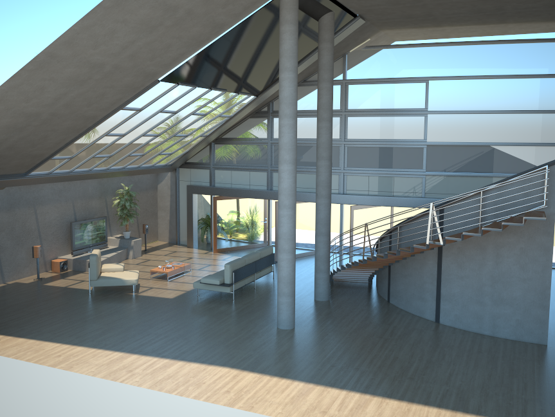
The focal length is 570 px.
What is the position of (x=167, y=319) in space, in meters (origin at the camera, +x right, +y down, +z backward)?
(-2.42, 2.44, -12.58)

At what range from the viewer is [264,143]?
18.7 m

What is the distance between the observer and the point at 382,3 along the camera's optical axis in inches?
522

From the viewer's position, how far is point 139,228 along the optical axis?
820 inches

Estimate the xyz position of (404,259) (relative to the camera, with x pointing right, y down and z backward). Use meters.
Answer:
(2.89, 1.17, -13.06)

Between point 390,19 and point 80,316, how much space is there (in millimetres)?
10719

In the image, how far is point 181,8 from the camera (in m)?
9.99

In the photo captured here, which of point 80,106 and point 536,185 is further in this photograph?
point 80,106

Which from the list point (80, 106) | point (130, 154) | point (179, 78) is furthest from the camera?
point (130, 154)

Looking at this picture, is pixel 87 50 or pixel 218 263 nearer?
pixel 87 50

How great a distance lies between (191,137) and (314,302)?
7.16 meters

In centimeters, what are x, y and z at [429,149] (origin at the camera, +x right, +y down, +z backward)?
(445, -172, -1669)

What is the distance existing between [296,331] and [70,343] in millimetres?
4495

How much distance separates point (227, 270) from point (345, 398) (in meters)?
5.72

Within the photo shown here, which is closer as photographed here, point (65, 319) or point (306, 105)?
point (65, 319)

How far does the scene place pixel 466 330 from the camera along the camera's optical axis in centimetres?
1204

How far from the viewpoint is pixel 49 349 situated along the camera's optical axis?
424 inches

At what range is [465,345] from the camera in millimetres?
11171

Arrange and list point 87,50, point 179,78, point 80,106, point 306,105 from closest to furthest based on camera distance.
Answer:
point 87,50, point 80,106, point 179,78, point 306,105

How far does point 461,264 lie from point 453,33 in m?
8.29

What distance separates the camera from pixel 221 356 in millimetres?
10505

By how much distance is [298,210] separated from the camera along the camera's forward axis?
18941 mm

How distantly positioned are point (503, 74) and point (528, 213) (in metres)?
6.82
